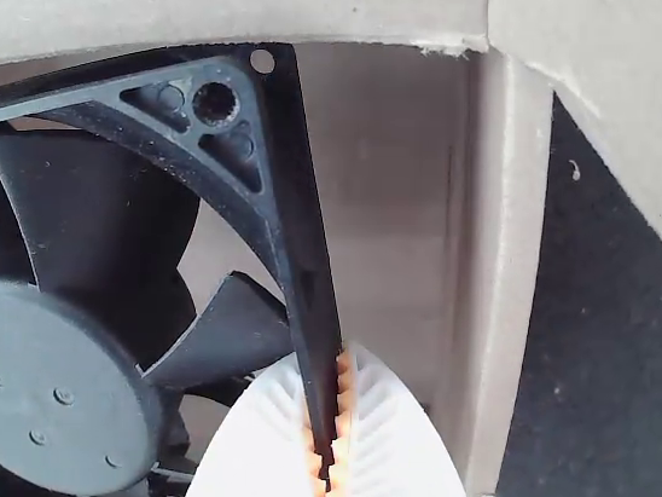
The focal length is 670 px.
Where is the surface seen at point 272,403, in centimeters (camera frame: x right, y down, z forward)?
(-1.1, 3.0, 12.8)

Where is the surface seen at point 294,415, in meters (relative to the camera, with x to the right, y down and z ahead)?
(-0.007, 0.032, 0.126)

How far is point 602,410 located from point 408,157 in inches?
4.24

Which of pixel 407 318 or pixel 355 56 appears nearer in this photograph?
pixel 355 56

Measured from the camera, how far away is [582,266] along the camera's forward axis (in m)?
0.179

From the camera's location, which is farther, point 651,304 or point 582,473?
point 582,473

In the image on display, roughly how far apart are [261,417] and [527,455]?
123mm

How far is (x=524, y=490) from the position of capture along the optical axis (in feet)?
0.709

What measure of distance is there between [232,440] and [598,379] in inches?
5.01

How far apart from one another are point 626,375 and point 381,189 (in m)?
0.101

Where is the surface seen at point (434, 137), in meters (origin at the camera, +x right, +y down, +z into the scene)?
(0.026, -0.028, 0.167)

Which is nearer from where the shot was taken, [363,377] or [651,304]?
[363,377]

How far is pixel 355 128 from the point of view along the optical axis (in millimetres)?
169

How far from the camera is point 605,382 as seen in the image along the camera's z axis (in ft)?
0.635

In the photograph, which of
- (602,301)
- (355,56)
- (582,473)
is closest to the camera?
(355,56)

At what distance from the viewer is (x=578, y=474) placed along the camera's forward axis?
0.211m

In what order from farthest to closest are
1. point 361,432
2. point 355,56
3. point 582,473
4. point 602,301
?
point 582,473 > point 602,301 > point 355,56 > point 361,432

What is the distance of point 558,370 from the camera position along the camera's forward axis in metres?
0.194

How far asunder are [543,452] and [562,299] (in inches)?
2.38

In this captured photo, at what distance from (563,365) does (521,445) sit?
0.034 m

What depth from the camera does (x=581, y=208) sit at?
17.2 cm

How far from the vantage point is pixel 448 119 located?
0.165m

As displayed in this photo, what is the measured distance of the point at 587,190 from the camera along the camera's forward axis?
0.557 feet
